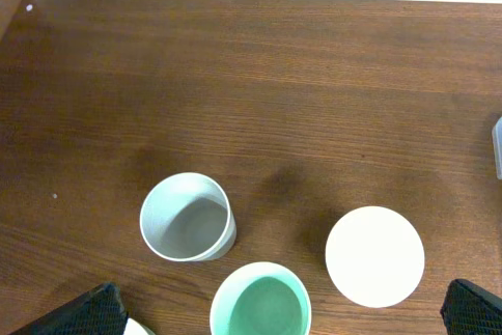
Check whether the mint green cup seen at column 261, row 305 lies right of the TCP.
no
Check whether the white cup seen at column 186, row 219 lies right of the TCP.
no
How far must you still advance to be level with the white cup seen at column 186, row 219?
0.234 metres
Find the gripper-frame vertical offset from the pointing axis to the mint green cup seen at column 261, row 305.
down: 0.185 metres
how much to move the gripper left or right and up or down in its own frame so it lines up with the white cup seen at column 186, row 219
left: 0.108 metres / down: 0.124 metres
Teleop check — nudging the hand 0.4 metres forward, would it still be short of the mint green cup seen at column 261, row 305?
no
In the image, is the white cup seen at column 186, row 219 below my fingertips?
no
